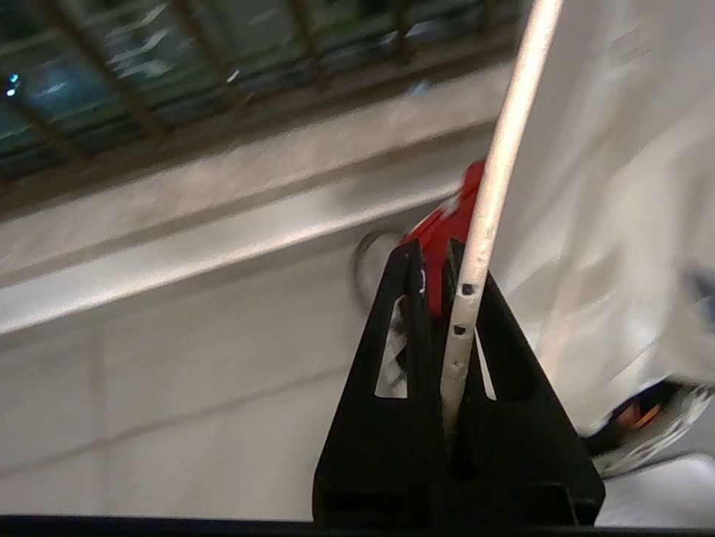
Question: For this image, determine the depth of point column 156, row 491. Answer in inches. A rough figure will do. Number only.
Answer: 35

Question: Give me the depth of point column 472, row 66. Answer in inches. A rough figure will do. Number only.
Answer: 29

Question: Compare the depth of point column 62, row 485 and point column 345, row 96; which is closer to the camera?
Answer: point column 345, row 96

Question: Say the depth of point column 349, row 137. Answer in inches. A rough figure will do. Number only.
Answer: 30

Question: Depth reading at point column 26, row 456, in inches? A rough figure will do. Number only.
Answer: 38

